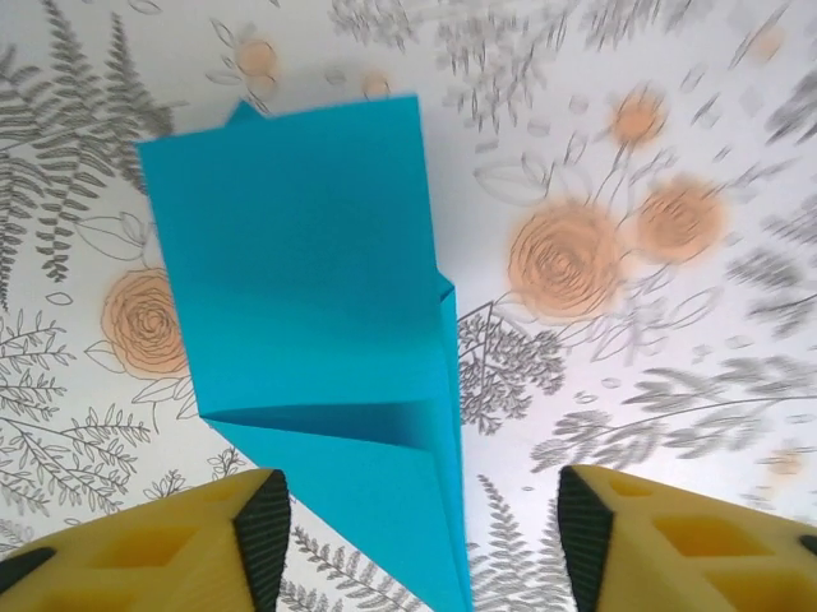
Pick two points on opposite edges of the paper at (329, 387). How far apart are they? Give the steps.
Real size ≈ 15.0 cm
Edge pixels: (277, 118), (360, 548)
Size in pixels = √((360 - 277)² + (548 - 118)²) = 438 px
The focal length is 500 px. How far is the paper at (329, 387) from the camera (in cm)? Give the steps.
Distance from the camera = focal length × real size / size in pixels = 500 × 15.0 / 438 = 17.1 cm
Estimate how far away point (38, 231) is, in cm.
17.6
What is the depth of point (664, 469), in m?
0.182
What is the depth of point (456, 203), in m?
0.173
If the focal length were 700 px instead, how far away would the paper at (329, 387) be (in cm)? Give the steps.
Distance from the camera = focal length × real size / size in pixels = 700 × 15.0 / 438 = 24.0 cm
